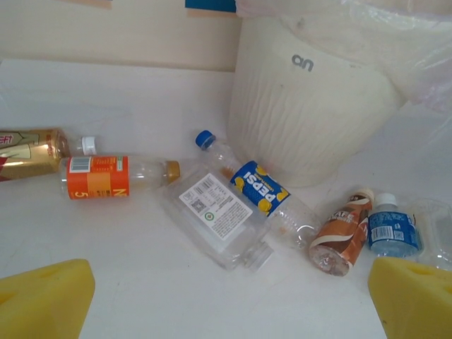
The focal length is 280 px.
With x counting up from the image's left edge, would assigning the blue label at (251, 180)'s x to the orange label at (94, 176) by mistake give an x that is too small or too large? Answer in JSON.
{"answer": "too large"}

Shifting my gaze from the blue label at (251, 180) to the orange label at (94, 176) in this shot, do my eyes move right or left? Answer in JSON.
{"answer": "left"}

